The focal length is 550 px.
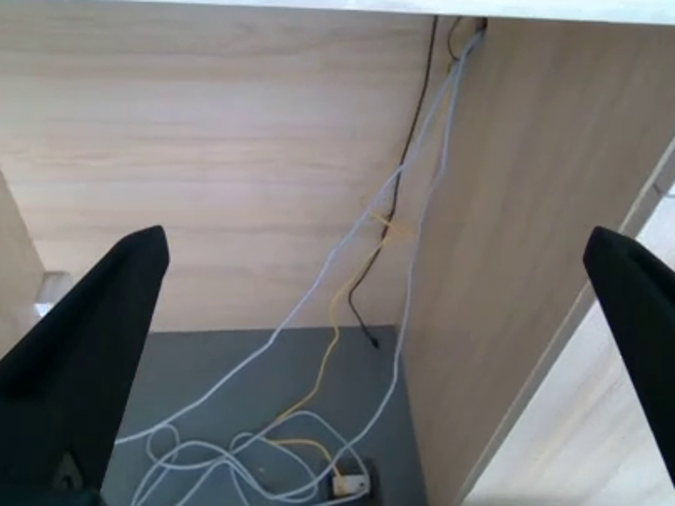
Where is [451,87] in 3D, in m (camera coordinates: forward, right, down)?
(0.822, 0.167, -0.240)

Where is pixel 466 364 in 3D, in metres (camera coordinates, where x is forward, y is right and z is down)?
(0.836, 0.194, 0.170)

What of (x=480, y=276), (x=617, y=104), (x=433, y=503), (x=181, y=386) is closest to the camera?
(x=617, y=104)

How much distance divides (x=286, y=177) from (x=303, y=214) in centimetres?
8.7

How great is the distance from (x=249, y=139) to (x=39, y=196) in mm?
377

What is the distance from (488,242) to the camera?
75.2 centimetres

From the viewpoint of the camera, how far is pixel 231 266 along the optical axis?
110.9cm

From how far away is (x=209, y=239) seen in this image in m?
1.057

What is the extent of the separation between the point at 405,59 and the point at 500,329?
41.9cm

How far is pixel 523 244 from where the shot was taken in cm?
65.4

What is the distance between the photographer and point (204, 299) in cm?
117.1

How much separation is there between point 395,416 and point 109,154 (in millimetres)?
732

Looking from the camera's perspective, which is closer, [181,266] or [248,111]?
[248,111]

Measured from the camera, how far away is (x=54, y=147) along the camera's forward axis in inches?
35.23

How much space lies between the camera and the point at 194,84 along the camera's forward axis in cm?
84.2

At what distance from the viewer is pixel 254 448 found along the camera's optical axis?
3.531 ft

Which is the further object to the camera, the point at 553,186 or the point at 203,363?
the point at 203,363

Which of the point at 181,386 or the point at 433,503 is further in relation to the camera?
the point at 181,386

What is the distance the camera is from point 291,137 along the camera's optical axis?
91.7 cm

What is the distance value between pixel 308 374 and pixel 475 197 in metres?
0.573

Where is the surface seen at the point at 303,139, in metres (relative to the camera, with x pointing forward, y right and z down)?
(0.921, -0.056, -0.184)

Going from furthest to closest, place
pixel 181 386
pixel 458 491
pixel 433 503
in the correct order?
pixel 181 386 → pixel 433 503 → pixel 458 491

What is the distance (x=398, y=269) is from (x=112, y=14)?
0.675 meters
